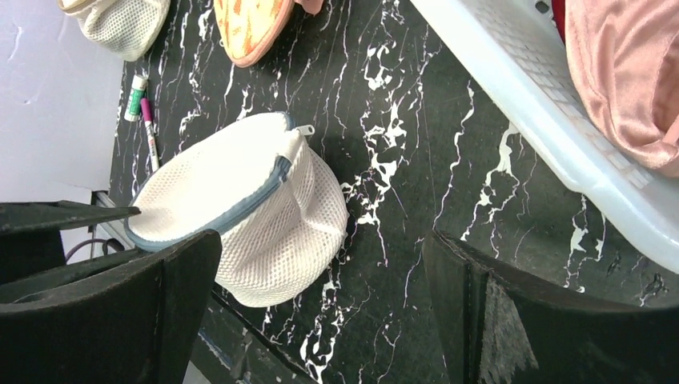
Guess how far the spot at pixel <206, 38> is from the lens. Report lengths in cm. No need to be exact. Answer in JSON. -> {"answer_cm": 49}
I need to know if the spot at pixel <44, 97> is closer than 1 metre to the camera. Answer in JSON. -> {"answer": true}
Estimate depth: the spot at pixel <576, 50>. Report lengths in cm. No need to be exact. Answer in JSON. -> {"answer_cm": 17}
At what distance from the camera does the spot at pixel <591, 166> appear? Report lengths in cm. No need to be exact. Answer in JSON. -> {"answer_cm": 14}
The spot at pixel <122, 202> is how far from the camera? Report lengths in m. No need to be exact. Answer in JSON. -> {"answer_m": 0.67}
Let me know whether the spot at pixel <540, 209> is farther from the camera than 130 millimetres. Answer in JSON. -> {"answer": true}
